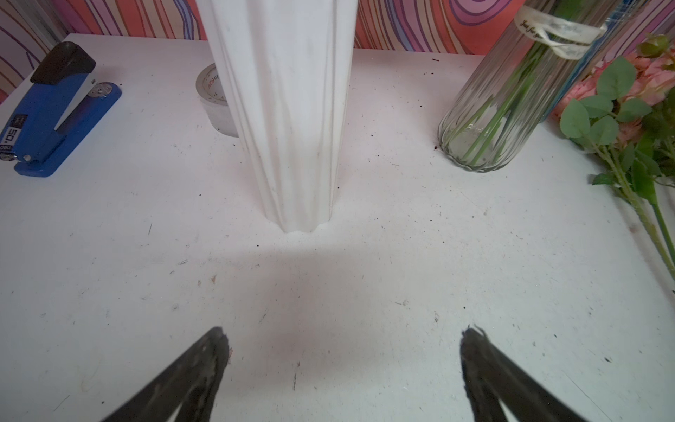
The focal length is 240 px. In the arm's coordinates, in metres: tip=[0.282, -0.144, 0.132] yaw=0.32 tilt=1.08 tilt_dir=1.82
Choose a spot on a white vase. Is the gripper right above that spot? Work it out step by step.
White vase: pixel (288, 109)
Spot straight below the gripper: (320, 361)
Error right in the image ≈ -0.030 m
Error up in the image ≈ 0.100 m
Image right, in the arm's axes = (cos(yaw), sin(yaw)) = (cos(0.32), sin(0.32)) = (0.949, 0.315)
Image up, in the arm's axes = (-sin(yaw), cos(yaw)) = (-0.315, 0.949)
Move = error right × image right + error up × image up = -0.030 × (0.949, 0.315) + 0.100 × (-0.315, 0.949) = (-0.060, 0.085) m
Goal = tip + move = (0.282, -0.144) + (-0.060, 0.085) = (0.222, -0.059) m
Length of the move = √((-0.060)² + 0.085²) = 0.104 m
Lined up (within 0.02 m)? 0.104 ≥ 0.02, so no
